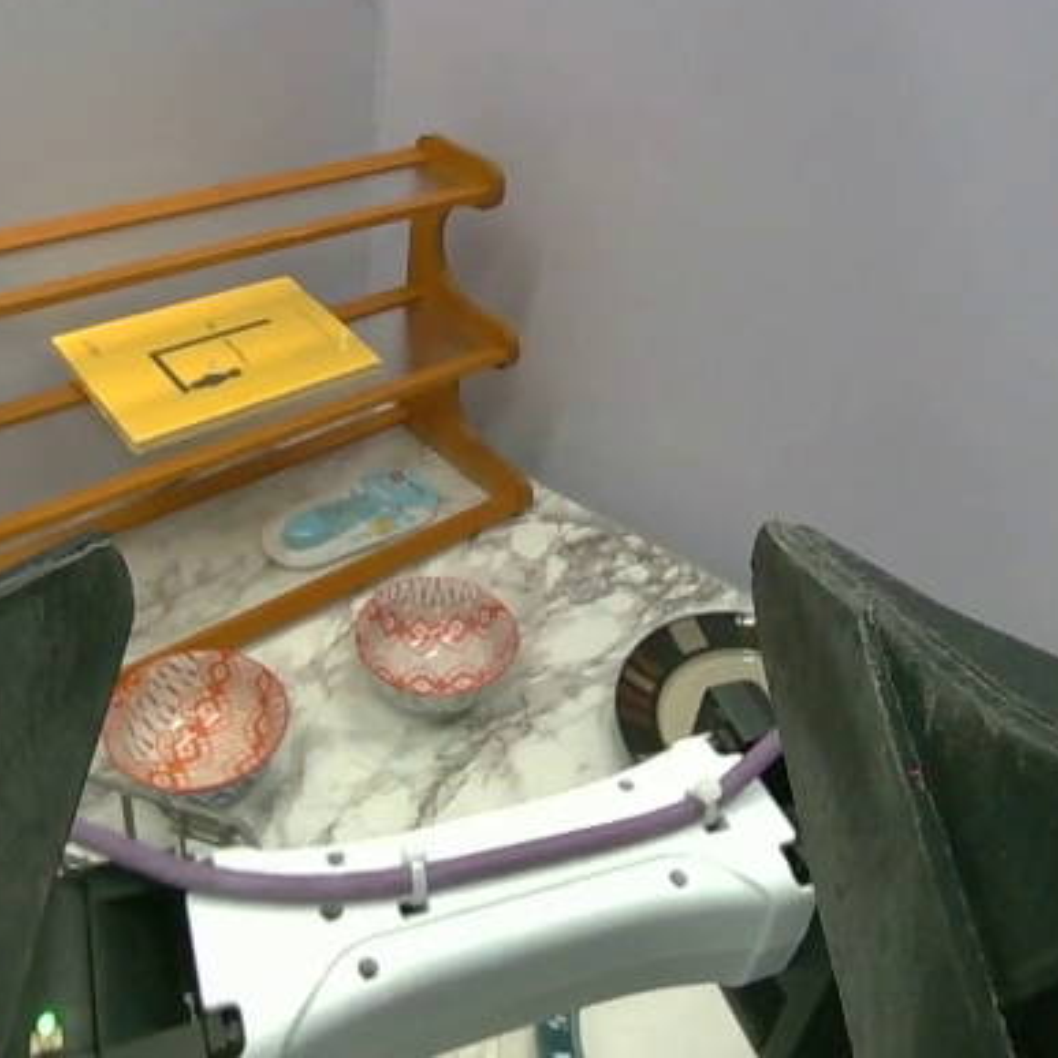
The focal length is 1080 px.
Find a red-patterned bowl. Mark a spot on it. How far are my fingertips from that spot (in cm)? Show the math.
Where the fingertips would meet: at (439, 550), depth ~ 14.9 cm
Red-patterned bowl: at (436, 641), depth ~ 83.2 cm
Ahead = object depth - fingertip depth = 83.2 - 14.9 = 68.3 cm
Right of the fingertips ~ -3.6 cm
Down from the fingertips ~ 15.5 cm
Total distance = sqrt(ahead**2 + right**2 + down**2) = sqrt(68.3**2 + (-3.6)**2 + 15.5**2) = 70.1 cm
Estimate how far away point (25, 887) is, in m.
0.114
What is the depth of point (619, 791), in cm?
33.3
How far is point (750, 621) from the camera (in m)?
0.878
